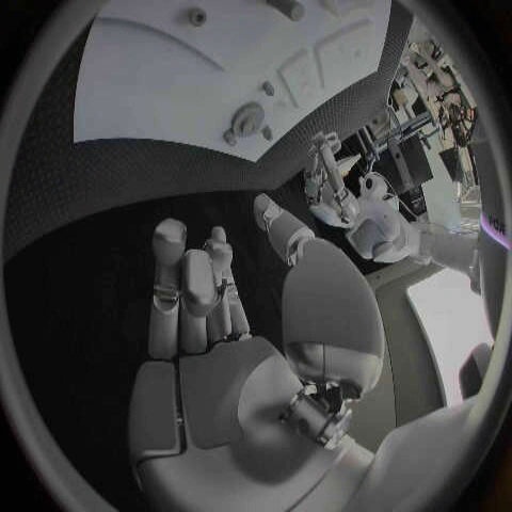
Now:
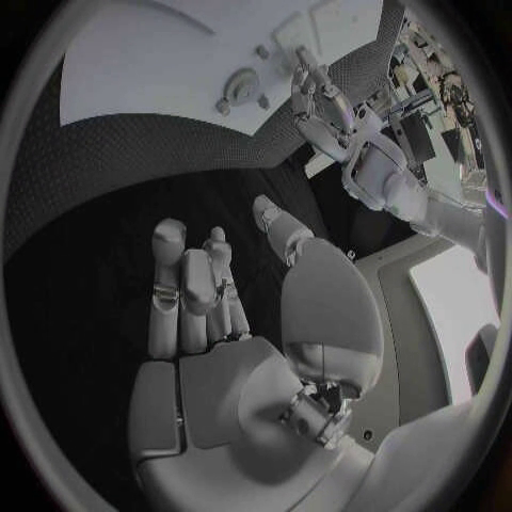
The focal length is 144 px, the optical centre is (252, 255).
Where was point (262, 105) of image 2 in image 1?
[266, 136]
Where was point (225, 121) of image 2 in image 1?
[231, 150]
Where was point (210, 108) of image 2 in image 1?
[218, 138]
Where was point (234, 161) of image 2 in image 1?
[237, 184]
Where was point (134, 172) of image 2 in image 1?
[143, 191]
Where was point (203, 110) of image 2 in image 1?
[211, 139]
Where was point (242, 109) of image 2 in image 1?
[248, 140]
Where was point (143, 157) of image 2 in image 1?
[152, 178]
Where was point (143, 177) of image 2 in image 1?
[151, 196]
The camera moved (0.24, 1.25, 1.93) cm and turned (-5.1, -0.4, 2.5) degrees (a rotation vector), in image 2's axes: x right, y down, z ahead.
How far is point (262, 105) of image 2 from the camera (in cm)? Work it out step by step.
Match in image 1: (266, 136)
Lens distortion: too large to triangulate
Depth ≈ 22.2 cm
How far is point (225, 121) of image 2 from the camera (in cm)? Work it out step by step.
Match in image 1: (231, 150)
Lens distortion: too large to triangulate
Depth ≈ 23.7 cm
